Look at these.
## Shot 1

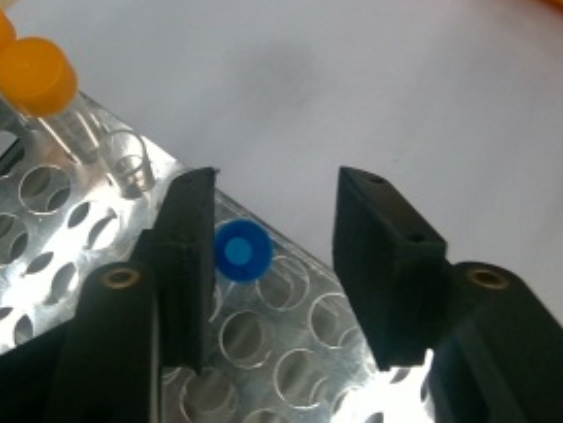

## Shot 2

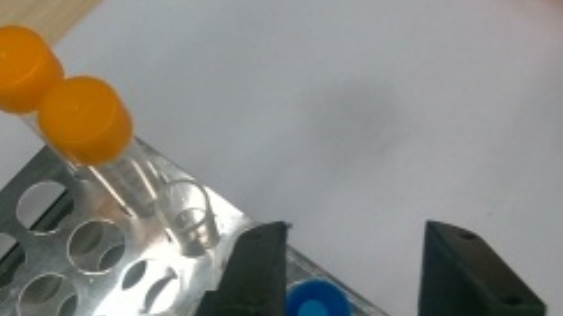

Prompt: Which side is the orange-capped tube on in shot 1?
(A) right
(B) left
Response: B

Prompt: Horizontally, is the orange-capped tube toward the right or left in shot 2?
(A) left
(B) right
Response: A

